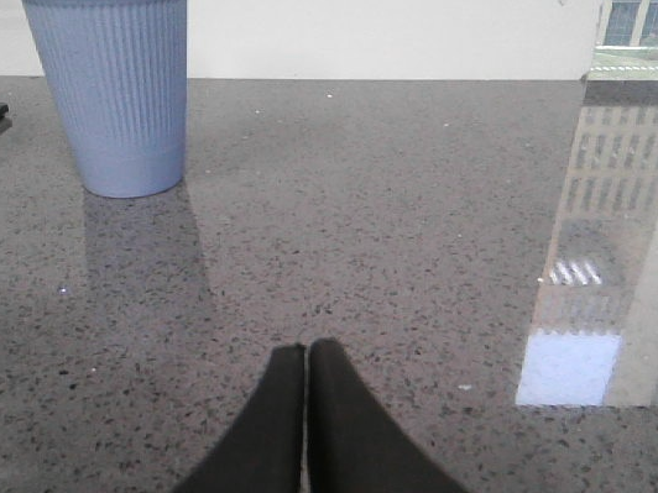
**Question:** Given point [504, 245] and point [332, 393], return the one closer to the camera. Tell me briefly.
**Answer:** Looks like point [332, 393].

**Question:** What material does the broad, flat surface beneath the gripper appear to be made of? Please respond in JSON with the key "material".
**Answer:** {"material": "speckled stone"}

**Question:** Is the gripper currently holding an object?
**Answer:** No, it is not.

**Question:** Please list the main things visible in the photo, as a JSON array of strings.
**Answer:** ["blue ribbed container", "speckled stone surface", "dark gripper fingers", "white panel in the background"]

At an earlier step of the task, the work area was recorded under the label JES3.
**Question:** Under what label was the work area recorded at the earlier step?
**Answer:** JES3

